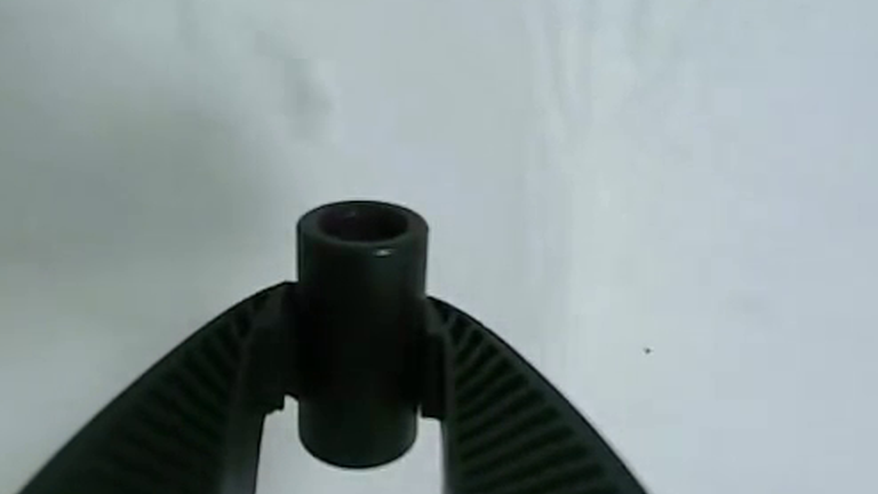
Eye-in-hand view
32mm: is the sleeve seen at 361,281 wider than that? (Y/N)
N
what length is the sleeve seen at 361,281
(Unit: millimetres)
42
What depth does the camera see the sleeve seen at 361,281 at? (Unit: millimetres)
114
